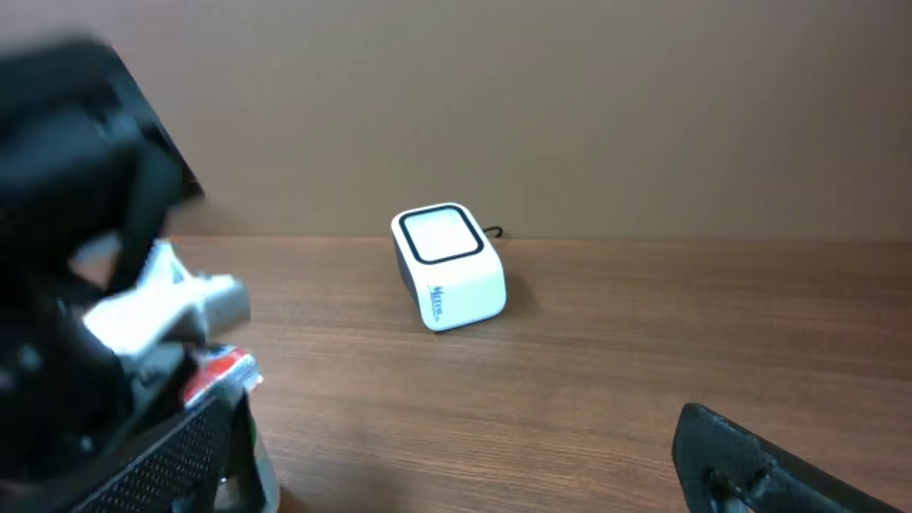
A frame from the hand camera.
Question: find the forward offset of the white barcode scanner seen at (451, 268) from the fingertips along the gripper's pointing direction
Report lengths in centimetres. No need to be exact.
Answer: 33 centimetres

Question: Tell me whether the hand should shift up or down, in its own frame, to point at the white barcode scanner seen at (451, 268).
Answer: down

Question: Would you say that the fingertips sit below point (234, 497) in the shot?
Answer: no

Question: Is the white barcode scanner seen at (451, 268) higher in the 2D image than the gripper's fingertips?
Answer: yes

